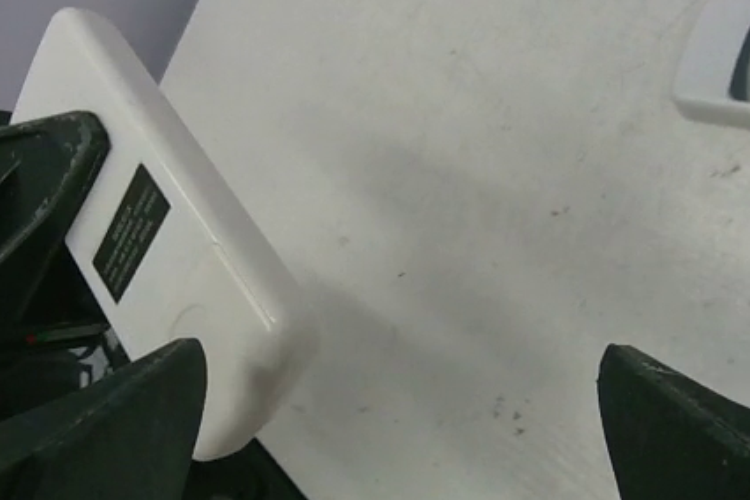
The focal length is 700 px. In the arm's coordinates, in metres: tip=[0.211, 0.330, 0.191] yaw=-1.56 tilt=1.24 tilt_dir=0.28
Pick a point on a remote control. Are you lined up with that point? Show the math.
Remote control: pixel (178, 185)
Where the gripper would land if lowered straight down: (673, 415)
Offset right in the picture ≈ -0.050 m
Offset up in the picture ≈ 0.045 m
Picture right, in the arm's axes = (cos(yaw), sin(yaw)) = (cos(-1.56), sin(-1.56)) = (0.011, -1.000)
Picture up, in the arm's axes = (-sin(yaw), cos(yaw)) = (1.000, 0.011)
Move = offset right × picture right + offset up × picture up = -0.050 × (0.011, -1.000) + 0.045 × (1.000, 0.011) = (0.044, 0.050) m
Goal = tip + move = (0.211, 0.330) + (0.044, 0.050) = (0.255, 0.380) m
Distance to move = √(0.044² + 0.050²) = 0.067 m
Lined up (within 0.02 m)? 0.067 ≥ 0.02, so no
